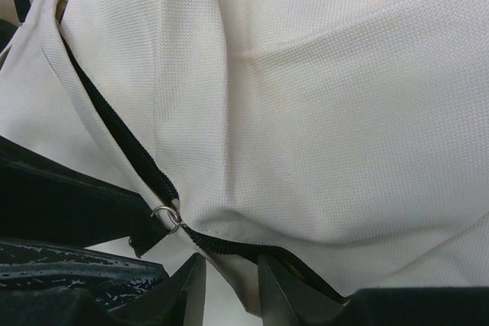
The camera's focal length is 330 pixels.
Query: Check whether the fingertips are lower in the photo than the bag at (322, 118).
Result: Yes.
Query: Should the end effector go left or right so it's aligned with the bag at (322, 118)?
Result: Right, judging by the image.
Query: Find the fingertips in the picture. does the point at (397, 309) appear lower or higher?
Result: In the picture, the point at (397, 309) appears lower than the fingertips.
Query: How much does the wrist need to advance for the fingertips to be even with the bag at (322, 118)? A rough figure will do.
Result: I'd say 0.01m.
